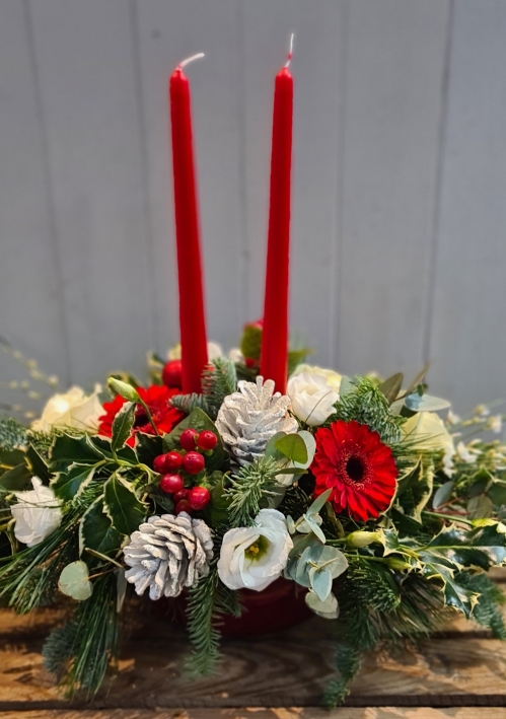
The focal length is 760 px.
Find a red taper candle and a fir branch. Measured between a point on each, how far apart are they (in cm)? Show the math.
Red taper candle: at (278, 237), depth ~ 53.6 cm
Fir branch: at (208, 617), depth ~ 51.9 cm
Gap across the image ~ 26.6 cm
Depth gap = 53.6 - 51.9 = 1.7 cm
Total distance = sqrt(gap across the image**2 + depth gap**2) = sqrt(26.6**2 + 1.7**2) = 26.7 cm
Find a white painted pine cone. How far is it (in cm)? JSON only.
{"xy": [254, 419], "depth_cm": 53.1}
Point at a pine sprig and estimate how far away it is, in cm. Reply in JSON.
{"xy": [86, 640], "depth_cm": 54.6}
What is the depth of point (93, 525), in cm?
50.8
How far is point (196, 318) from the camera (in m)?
0.564
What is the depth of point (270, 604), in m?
0.591
